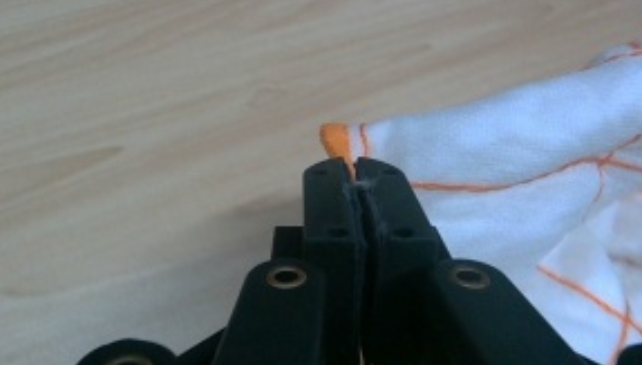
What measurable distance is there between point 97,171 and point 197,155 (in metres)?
0.044

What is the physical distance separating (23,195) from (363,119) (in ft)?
0.517

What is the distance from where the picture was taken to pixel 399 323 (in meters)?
0.083

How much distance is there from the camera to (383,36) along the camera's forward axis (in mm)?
283

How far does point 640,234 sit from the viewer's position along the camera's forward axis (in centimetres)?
19.7

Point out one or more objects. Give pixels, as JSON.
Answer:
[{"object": "cloth", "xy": [591, 162]}]

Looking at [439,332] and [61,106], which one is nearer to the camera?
[439,332]

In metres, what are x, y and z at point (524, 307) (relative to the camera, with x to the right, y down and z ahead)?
(0.028, 0.017, 0.068)

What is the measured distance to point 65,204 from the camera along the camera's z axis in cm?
20.0

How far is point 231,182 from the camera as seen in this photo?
0.704 ft

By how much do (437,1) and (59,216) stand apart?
0.248 m

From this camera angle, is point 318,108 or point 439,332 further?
point 318,108

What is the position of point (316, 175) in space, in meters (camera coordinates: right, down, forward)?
(-0.001, -0.002, 0.113)

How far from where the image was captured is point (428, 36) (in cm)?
28.6

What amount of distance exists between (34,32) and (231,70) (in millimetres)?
110

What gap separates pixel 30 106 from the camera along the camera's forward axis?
0.227m

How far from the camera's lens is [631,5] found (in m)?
0.324

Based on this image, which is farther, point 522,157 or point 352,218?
point 522,157
